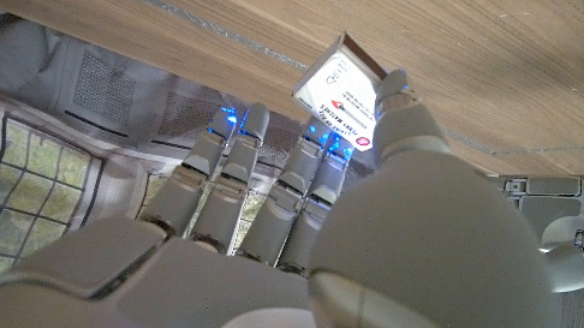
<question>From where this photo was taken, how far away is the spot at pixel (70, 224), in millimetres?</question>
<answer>479 mm.</answer>
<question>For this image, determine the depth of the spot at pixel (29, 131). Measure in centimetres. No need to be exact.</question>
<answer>47 cm.</answer>
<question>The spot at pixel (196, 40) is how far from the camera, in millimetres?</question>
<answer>460 mm.</answer>
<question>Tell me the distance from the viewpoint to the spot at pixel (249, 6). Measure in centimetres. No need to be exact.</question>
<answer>36 cm.</answer>
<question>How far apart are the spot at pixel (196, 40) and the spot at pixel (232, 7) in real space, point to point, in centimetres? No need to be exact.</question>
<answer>12 cm.</answer>
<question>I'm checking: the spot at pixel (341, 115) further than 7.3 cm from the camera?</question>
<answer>Yes.</answer>
